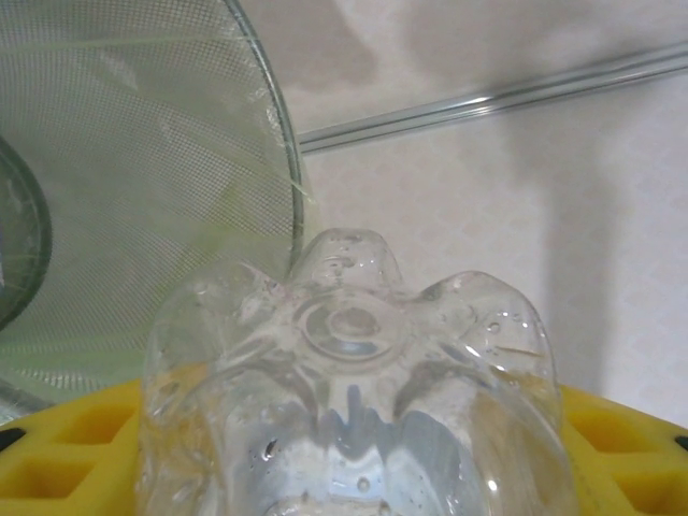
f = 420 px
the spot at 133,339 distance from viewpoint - 12.1 in.
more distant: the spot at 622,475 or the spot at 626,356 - The spot at 626,356.
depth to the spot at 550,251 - 26.0 in.
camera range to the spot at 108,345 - 12.1 in.
